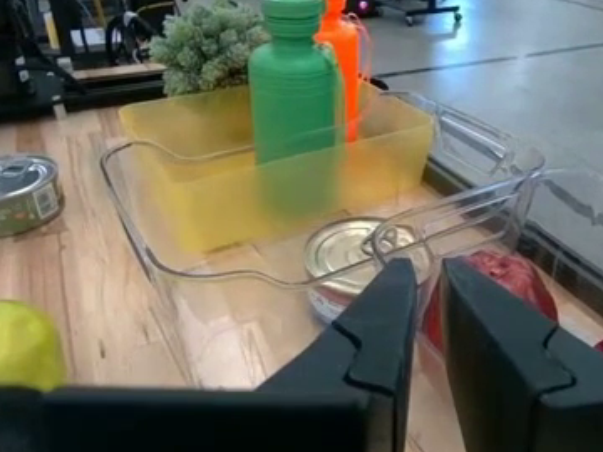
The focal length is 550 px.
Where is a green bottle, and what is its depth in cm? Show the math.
Position in the image: (295, 76)
Edges: (248, 70), (334, 62)
Span in the image = √((334 - 248)² + (70 - 62)²) = 86 px
Physical span ≈ 7.0 cm
Distance = focal length · physical span / span in the image = 550 · 7.0 / 86 = 44.8 cm
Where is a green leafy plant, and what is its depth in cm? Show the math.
Position in the image: (213, 34)
Edges: (197, 5), (223, 87)
Span in the image = √((223 - 197)² + (87 - 5)²) = 86 px
Physical span ≈ 9.0 cm
Distance = focal length · physical span / span in the image = 550 · 9.0 / 86 = 57.6 cm
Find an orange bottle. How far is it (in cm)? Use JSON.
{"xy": [335, 27], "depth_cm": 51.3}
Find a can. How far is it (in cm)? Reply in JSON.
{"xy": [0, 193], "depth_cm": 43.3}
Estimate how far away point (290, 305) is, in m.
0.382
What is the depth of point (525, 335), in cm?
7.1
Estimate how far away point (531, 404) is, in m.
0.060
